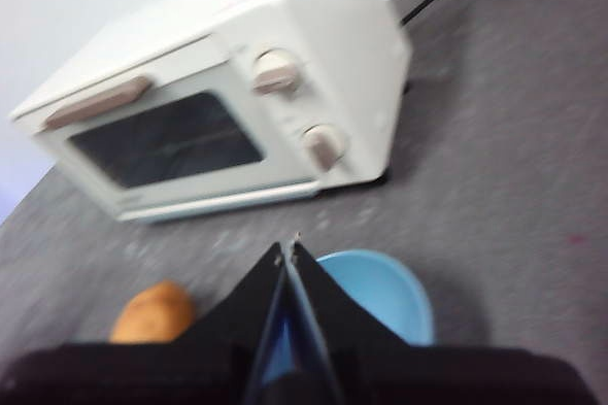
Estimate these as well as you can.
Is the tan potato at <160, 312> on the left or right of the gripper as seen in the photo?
left
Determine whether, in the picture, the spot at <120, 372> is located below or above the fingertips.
below
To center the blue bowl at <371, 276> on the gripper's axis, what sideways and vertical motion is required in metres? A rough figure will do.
right by 0.06 metres / down by 0.11 metres
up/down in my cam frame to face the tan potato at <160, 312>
down
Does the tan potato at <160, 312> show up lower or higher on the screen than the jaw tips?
lower
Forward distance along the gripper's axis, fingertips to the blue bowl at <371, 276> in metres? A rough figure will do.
0.15 metres
